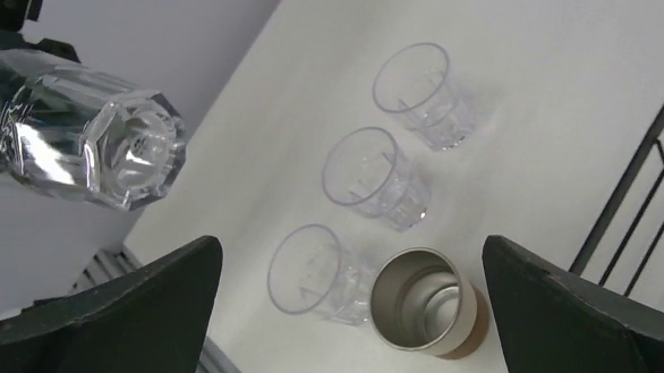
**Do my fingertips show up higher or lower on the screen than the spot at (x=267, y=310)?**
higher

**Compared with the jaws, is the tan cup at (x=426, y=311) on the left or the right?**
right

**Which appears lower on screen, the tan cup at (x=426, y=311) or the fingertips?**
the tan cup at (x=426, y=311)

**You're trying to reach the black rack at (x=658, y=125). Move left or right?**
right

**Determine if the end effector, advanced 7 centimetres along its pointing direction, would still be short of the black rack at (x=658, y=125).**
yes

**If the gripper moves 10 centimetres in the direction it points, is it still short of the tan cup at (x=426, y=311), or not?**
no

